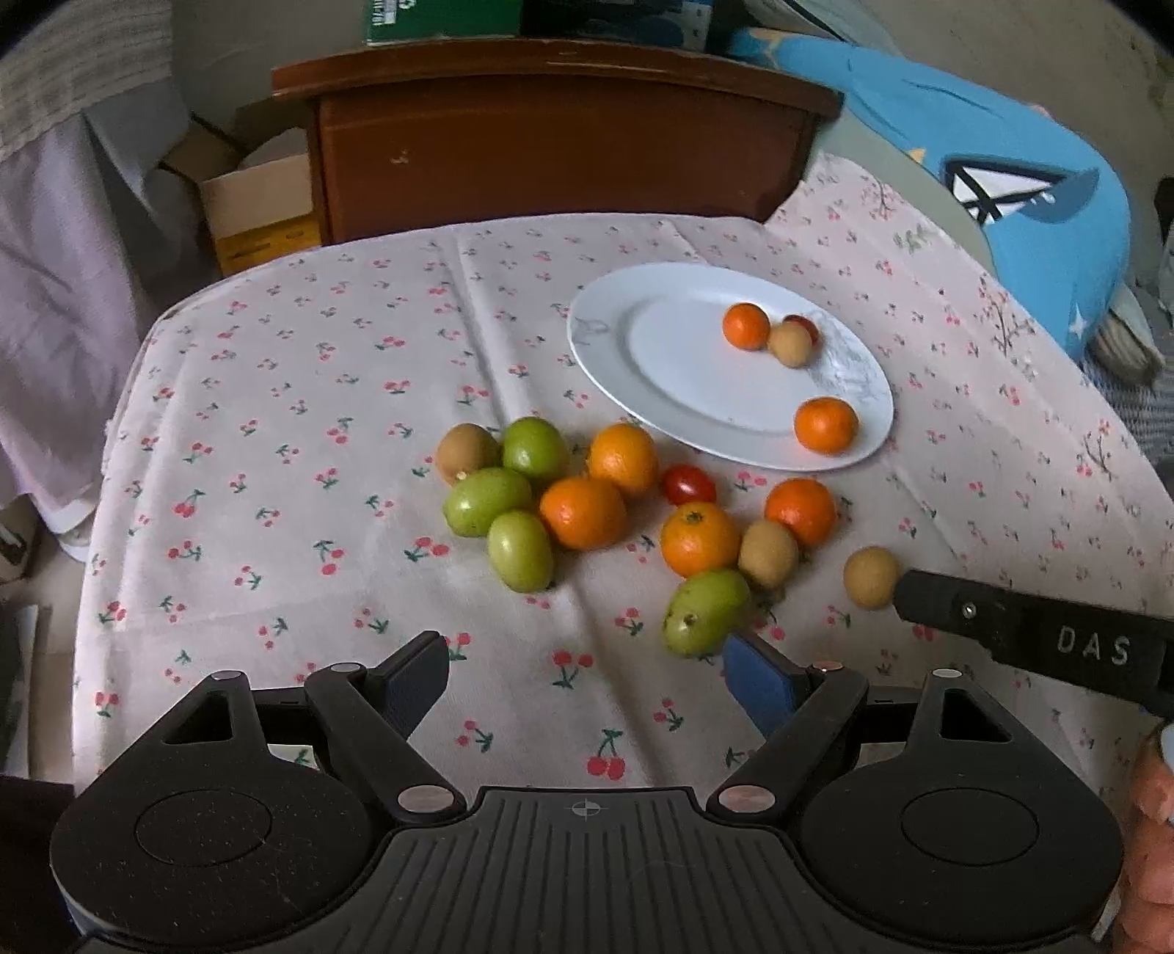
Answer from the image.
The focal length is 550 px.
<question>In cm, what is the displacement from the camera's optical center to the brown kiwi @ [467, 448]? Use the axes x forward, y left, z up.</question>
<answer>(22.2, 5.0, 2.4)</answer>
